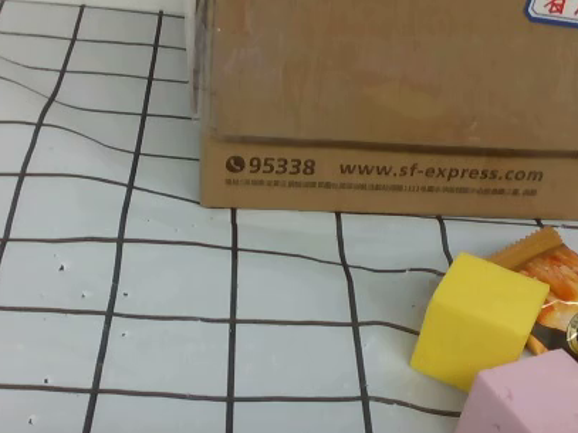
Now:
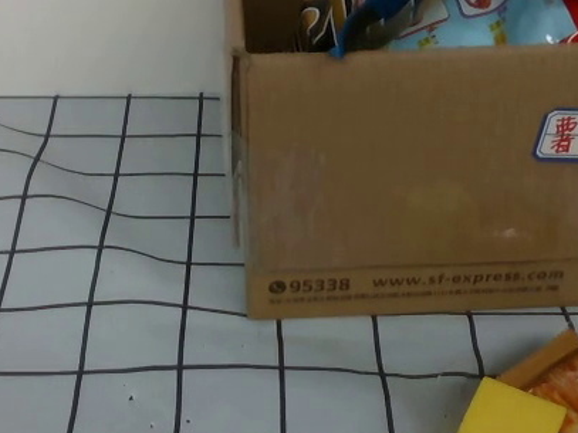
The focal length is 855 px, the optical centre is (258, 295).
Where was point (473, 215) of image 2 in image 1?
[457, 79]
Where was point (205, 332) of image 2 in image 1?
[151, 210]
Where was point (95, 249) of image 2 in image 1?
[33, 125]
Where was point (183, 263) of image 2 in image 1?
[131, 152]
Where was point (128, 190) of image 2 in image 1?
[75, 85]
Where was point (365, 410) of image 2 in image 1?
[326, 295]
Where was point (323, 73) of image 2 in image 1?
out of view
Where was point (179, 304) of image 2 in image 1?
[124, 183]
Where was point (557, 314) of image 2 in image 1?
[532, 225]
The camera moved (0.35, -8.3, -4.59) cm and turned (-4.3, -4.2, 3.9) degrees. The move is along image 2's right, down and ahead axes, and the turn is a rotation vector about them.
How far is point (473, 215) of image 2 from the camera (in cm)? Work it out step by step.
In image 1: (457, 79)
Lens distortion: small
Without the rotation = (457, 79) rotated by (4.3, 4.2, -3.9) degrees = (512, -12)
Parallax in y = -12 - 215 = -227 px
Pixels from centre = -12 - 295 = -307 px
Depth = (focal length × move down - pixels from centre × move ahead) / parallax = (855 × (-8.3) - (-307) × (-4.59)) / (-227) = (-7096.5 - 1409.13) / (-227) = -8505.63 / (-227) = 37.5 cm
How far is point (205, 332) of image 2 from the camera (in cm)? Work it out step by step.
In image 1: (151, 210)
Lens distortion: small
Without the rotation = (151, 210) rotated by (4.3, 4.2, -3.9) degrees = (206, 151)
Parallax in y = 151 - 332 = -181 px
Pixels from centre = 151 - 295 = -144 px
Depth = (focal length × move down - pixels from centre × move ahead) / parallax = (855 × (-8.3) - (-144) × (-4.59)) / (-181) = (-7096.5 - 660.96) / (-181) = -7757.46 / (-181) = 42.9 cm
